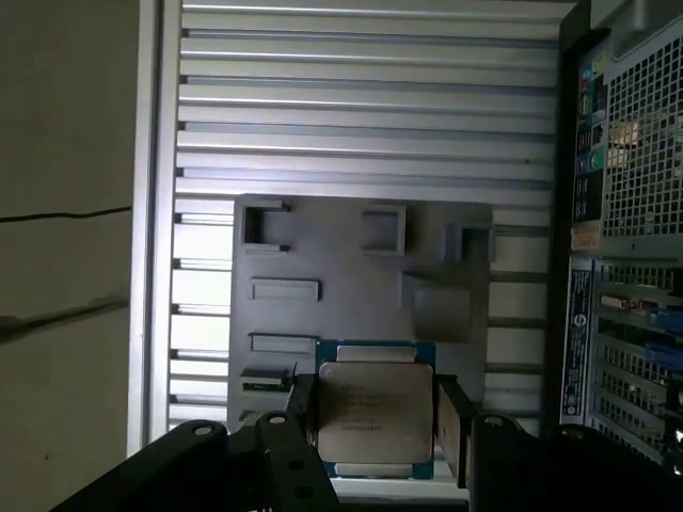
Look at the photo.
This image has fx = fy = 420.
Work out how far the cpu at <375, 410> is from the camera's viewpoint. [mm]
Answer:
The cpu at <375, 410> has a depth from the camera of 156 millimetres.
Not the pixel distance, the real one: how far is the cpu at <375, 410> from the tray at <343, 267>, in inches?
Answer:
Taking depth into account, the cpu at <375, 410> and the tray at <343, 267> are 8.1 inches apart.
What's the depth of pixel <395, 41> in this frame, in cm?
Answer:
The distance from the camera to pixel <395, 41> is 35.7 centimetres.
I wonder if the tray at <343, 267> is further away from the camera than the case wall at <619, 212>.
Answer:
Yes.
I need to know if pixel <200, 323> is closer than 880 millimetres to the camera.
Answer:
Yes.
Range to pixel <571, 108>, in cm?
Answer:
In camera coordinates, pixel <571, 108> has a depth of 33.5 centimetres.
